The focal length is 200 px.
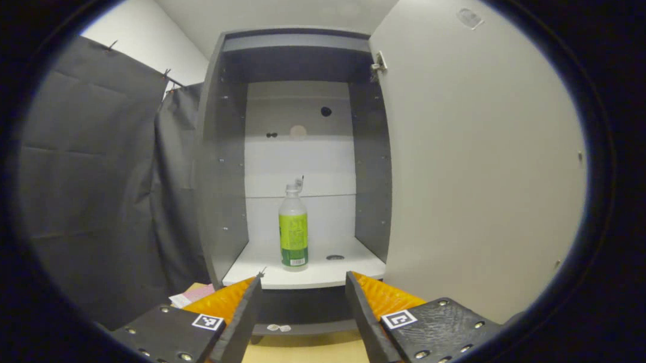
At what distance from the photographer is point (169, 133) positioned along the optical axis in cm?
86.7

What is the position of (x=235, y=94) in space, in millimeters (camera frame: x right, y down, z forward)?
(-236, -277, 443)

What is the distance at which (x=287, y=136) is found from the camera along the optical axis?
60.4cm

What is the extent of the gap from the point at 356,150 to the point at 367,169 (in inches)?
3.95

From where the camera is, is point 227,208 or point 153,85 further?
point 153,85

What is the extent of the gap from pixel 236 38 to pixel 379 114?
42.1 cm

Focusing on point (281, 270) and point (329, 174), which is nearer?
point (281, 270)

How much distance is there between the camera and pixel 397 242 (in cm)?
36.9

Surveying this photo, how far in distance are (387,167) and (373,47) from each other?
0.350 m

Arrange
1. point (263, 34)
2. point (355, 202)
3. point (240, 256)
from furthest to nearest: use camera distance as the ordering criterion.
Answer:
point (355, 202) → point (240, 256) → point (263, 34)

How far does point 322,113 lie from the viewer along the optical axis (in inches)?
24.45

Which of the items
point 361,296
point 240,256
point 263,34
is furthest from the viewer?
point 240,256

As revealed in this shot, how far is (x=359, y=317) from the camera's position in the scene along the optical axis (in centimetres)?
8.7

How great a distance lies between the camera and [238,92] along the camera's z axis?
467 millimetres

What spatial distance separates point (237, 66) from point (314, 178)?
18.21 inches

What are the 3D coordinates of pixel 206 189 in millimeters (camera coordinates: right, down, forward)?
(-211, 18, 302)

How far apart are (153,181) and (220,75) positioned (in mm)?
913

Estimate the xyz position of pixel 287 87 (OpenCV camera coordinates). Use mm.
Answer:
(-117, -380, 596)

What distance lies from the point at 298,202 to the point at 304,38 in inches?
17.78

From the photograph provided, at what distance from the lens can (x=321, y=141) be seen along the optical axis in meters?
0.624

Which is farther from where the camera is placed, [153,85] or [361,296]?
[153,85]

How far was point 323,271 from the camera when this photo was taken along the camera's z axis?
0.420 meters

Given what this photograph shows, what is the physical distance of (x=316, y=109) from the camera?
2.024 feet
